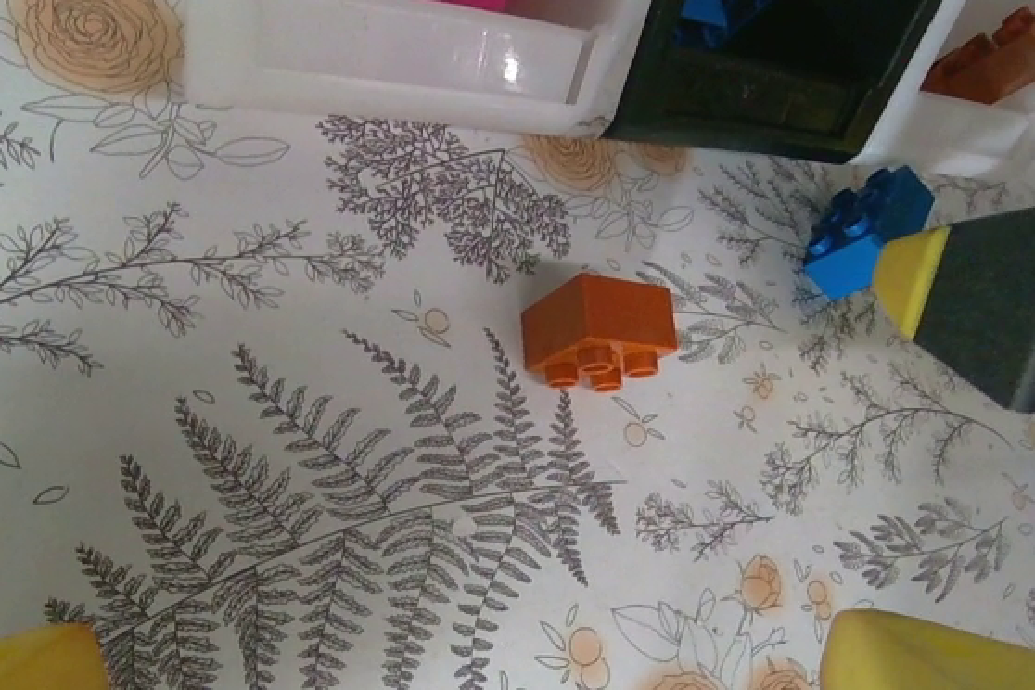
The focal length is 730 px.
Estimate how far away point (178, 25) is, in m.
0.196
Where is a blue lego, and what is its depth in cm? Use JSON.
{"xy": [893, 208], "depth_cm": 26.2}
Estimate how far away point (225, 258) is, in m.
0.184
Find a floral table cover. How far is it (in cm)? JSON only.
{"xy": [191, 394], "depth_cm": 17.2}
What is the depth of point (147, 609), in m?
0.156
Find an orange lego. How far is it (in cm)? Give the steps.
Location: (603, 329)
Edges: (523, 332), (676, 332)
Span in the image = 676 - 523 = 153 px
Actual span ≈ 4.3 cm
Distance from the camera = focal length × actual span / span in the image = 730 × 4.3 / 153 = 20.5 cm
